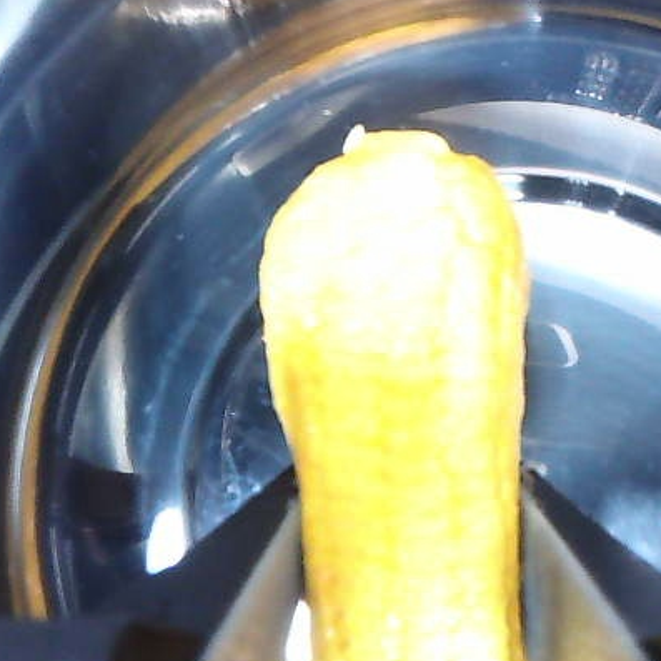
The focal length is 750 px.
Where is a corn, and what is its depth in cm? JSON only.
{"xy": [398, 440], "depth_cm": 9.7}
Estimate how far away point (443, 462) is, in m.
0.10
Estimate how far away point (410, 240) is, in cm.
9.7
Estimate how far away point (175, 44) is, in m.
0.12
